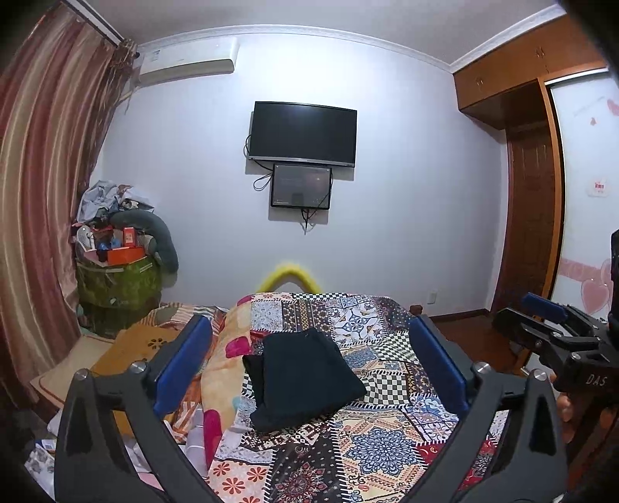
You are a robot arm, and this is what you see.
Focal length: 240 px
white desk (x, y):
no white desk in this image
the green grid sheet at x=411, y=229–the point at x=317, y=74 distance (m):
not in this picture
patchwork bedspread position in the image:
x=371, y=437
